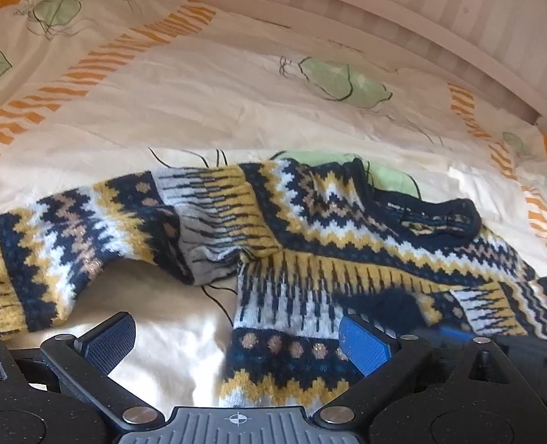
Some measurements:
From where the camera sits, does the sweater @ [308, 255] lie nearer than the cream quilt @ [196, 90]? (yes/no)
Yes

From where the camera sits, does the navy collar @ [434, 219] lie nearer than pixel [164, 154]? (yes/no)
No

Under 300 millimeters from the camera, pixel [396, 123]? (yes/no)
No

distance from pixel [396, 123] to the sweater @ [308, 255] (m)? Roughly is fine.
Roughly 0.43 meters in a straight line.

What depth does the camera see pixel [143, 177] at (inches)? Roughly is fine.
Roughly 10 inches.

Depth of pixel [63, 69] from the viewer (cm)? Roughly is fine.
That's 43 centimeters.

